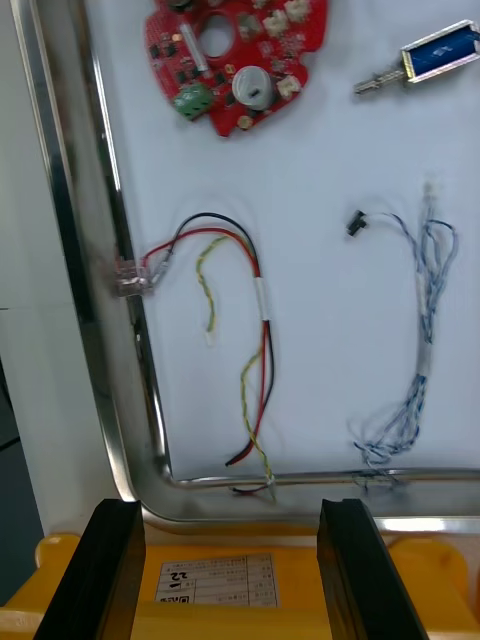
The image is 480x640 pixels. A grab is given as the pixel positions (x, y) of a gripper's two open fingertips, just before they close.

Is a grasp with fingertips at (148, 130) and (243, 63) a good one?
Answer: No

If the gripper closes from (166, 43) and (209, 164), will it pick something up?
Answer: Yes

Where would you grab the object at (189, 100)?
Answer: [[170, 43], [223, 154]]

